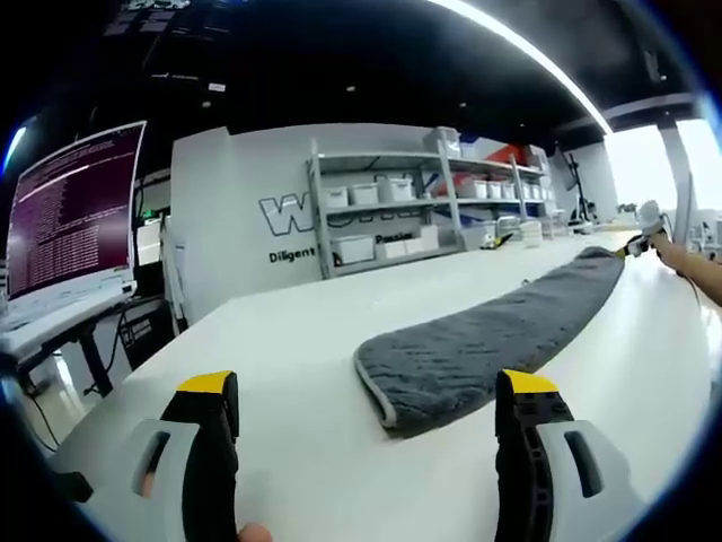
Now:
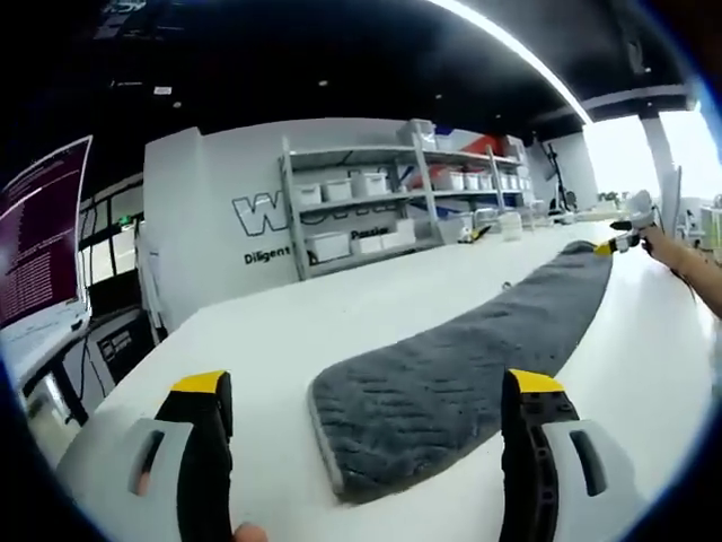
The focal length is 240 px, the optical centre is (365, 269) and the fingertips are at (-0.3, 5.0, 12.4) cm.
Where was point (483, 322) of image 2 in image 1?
[504, 307]
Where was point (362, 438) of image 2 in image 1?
[410, 384]
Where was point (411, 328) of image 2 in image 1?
[441, 311]
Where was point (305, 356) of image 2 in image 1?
[332, 340]
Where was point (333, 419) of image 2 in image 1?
[381, 372]
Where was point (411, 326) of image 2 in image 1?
[441, 311]
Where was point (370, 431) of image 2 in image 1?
[416, 379]
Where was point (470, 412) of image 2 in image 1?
[497, 364]
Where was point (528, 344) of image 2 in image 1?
[543, 322]
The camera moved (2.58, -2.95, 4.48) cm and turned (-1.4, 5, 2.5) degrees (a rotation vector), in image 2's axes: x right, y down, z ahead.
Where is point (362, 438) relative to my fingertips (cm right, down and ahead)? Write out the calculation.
Match in image 1: (410, 384)
Lens distortion: too large to triangulate
Depth by eye ~ 13.4 cm
Right of the camera ~ -0.2 cm
Down from the camera ~ 11.5 cm
Offset = (right, down, depth) - fingertips = (-0.2, 11.5, 13.4) - (-0.3, 5.0, 12.4) = (0.1, 6.5, 1.0) cm
Would closing now pinch that exact spot? no
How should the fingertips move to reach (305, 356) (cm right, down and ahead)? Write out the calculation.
Match in image 1: (332, 340)
Lens distortion: too large to triangulate
Depth by eye ~ 30.0 cm
Right of the camera ~ -8.1 cm
Down from the camera ~ 11.6 cm
Offset = (right, down, depth) - fingertips = (-8.1, 11.6, 30.0) - (-0.3, 5.0, 12.4) = (-7.8, 6.6, 17.6) cm
Would closing now pinch that exact spot? no
